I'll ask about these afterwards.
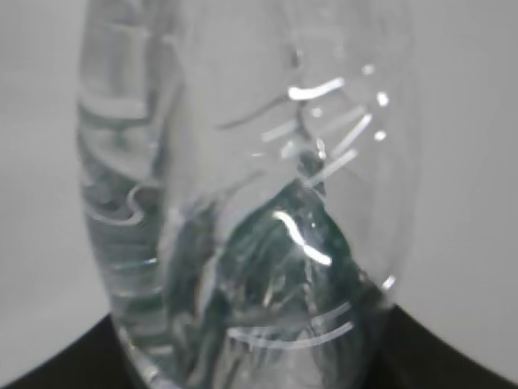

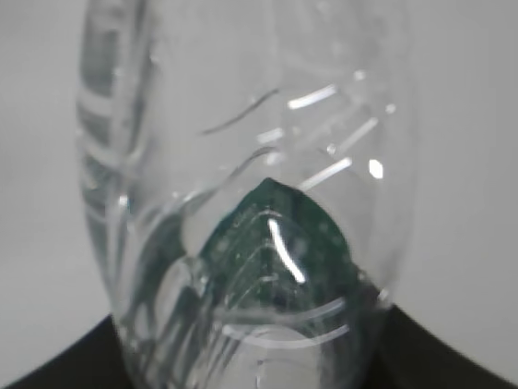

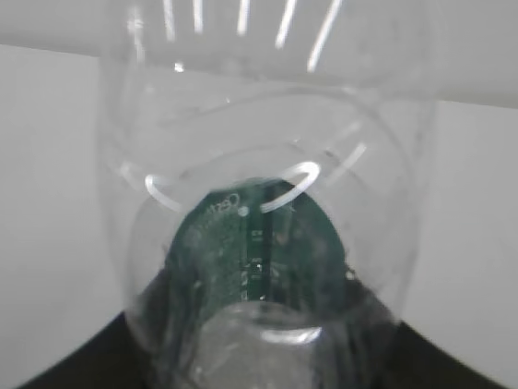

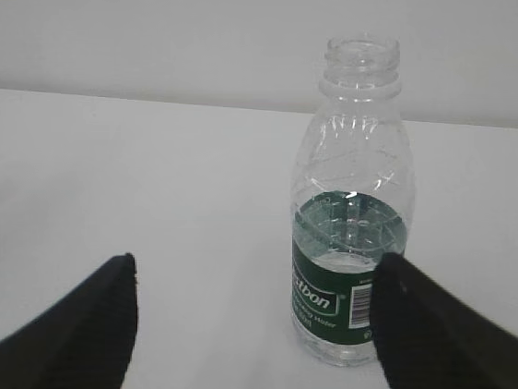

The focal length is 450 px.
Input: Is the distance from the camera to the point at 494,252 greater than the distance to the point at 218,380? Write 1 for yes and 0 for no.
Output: 1
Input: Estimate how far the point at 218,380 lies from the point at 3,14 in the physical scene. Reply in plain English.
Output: Taking depth into account, the point at 3,14 and the point at 218,380 are 19.9 inches apart.
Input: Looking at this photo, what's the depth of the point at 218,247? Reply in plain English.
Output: The image puts the point at 218,247 at a depth of 13.4 inches.
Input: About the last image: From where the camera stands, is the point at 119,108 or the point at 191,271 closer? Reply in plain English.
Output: Looking at the point at 119,108 and the point at 191,271, what sits nearer the lens is the point at 191,271.
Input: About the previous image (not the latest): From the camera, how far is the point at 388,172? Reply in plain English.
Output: The camera is separated from the point at 388,172 by 11.2 inches.
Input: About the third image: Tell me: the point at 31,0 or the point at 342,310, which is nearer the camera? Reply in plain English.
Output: Of the point at 31,0 and the point at 342,310, the one in front from the camera's view is the point at 342,310.
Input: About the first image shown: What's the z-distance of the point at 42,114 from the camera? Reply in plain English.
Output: The point at 42,114 lies at roughly 10.9 inches from the camera.
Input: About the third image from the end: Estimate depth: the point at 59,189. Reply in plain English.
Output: Looking through the camera, the point at 59,189 is about 12.5 inches away.
